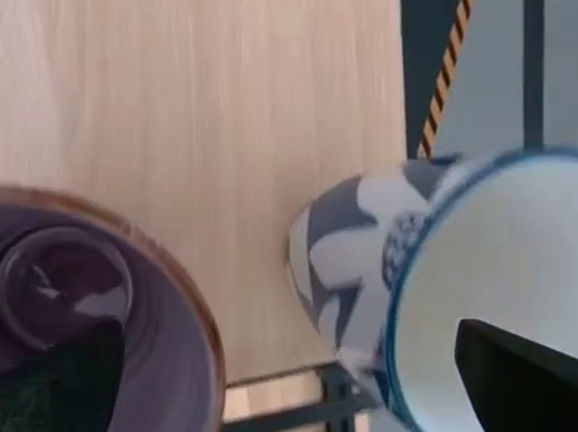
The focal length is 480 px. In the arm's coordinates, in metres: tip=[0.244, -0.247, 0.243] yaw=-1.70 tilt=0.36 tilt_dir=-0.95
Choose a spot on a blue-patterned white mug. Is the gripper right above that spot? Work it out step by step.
Blue-patterned white mug: at (490, 306)
Going straight down, the gripper lands at: (213, 273)
Offset right in the image ≈ 0.053 m
Offset up in the image ≈ 0.004 m
Image right, in the arm's axes = (cos(yaw), sin(yaw)) = (cos(-1.70), sin(-1.70)) = (-0.129, -0.992)
Image up, in the arm's axes = (-sin(yaw), cos(yaw)) = (0.992, -0.129)
Move = offset right * image right + offset up * image up = 0.053 * (-0.129, -0.992) + 0.004 * (0.992, -0.129) = (-0.003, -0.053) m
Target = tip + move = (0.244, -0.247) + (-0.003, -0.053) = (0.241, -0.300) m
Length of the move = sqrt((-0.003)^2 + (-0.053)^2) = 0.053 m
Lined up (within 0.02 m)? 0.053 >= 0.02, so no
